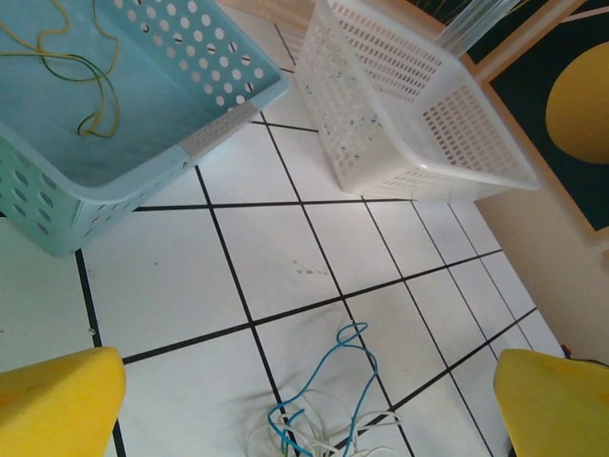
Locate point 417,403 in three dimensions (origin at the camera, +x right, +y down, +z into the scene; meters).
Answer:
(0.101, 0.152, 0.329)

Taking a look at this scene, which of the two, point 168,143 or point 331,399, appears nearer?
point 331,399

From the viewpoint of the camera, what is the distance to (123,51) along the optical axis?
326 mm

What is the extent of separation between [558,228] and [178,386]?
0.63m

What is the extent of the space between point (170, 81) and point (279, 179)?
0.13 m

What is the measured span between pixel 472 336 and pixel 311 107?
12.89 inches

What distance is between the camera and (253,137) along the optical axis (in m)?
0.38

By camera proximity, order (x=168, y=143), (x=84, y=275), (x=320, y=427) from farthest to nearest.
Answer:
(x=168, y=143) > (x=320, y=427) > (x=84, y=275)

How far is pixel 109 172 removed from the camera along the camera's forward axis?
26.3 cm

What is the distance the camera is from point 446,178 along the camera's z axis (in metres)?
0.41

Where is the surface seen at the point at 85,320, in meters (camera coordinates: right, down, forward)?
(-0.123, 0.051, 0.212)

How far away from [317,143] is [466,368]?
297 mm

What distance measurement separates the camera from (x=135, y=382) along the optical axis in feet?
0.69

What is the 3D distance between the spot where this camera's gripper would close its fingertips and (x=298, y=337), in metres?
0.20

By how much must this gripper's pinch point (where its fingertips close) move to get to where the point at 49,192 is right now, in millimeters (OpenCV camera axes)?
(-119, -52, 78)

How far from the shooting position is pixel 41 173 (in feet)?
0.54

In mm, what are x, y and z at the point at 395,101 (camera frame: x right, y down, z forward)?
(153, -214, 621)

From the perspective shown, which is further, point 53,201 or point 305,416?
point 305,416

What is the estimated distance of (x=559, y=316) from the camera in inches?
23.95

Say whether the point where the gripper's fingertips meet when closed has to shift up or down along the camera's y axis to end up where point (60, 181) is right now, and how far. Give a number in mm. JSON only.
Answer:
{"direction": "up", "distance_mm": 55}

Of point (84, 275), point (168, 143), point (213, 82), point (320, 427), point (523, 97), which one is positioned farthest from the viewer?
point (523, 97)

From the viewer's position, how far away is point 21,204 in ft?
0.63

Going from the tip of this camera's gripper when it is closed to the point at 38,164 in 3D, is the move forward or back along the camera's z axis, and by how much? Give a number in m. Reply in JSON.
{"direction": "forward", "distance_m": 0.062}

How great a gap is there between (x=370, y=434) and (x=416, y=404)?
65 millimetres

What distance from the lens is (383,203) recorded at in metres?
0.46

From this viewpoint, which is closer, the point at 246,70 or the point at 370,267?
the point at 246,70
